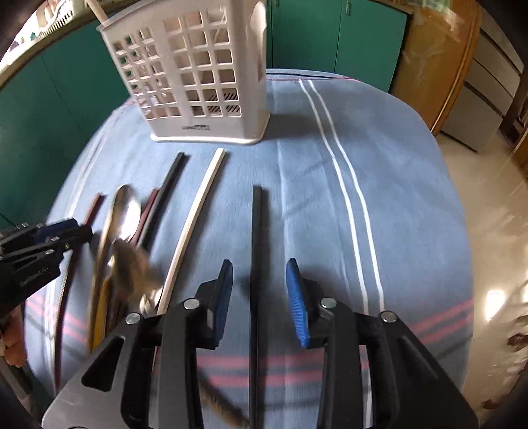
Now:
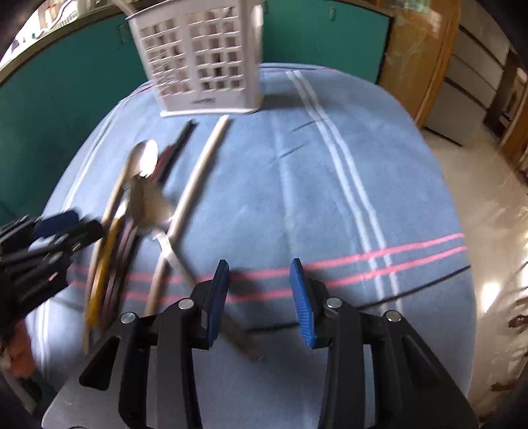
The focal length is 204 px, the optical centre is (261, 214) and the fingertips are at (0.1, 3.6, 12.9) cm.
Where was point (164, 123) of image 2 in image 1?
[155, 151]
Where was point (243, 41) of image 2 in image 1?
[237, 56]
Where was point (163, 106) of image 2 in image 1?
[151, 129]
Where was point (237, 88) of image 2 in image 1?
[233, 115]
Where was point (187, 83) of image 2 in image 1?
[174, 107]
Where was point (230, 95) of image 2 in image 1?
[226, 122]
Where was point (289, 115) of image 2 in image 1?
[300, 147]
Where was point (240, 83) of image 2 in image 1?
[236, 109]
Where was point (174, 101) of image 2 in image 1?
[162, 126]
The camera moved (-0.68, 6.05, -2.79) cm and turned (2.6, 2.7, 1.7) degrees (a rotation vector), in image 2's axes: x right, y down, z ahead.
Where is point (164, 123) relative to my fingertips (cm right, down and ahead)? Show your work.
In image 1: (155, 151)
Lens distortion: too large to triangulate
Estimated depth ≈ 22.5 cm
Right of the camera ≈ -12.6 cm
Down from the camera ≈ -11.8 cm
Offset = (right, down, depth) - fingertips = (-12.6, -11.8, 22.5) - (0.1, 3.6, 12.9) = (-12.7, -15.4, 9.6) cm
Between the fingers? no
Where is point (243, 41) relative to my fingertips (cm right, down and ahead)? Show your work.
In image 1: (237, 56)
Lens distortion: too large to triangulate
Estimated depth ≈ 14.5 cm
Right of the camera ≈ -1.7 cm
Down from the camera ≈ -16.9 cm
Offset = (right, down, depth) - fingertips = (-1.7, -16.9, 14.5) - (0.1, 3.6, 12.9) = (-1.8, -20.5, 1.6) cm
Between the fingers? no
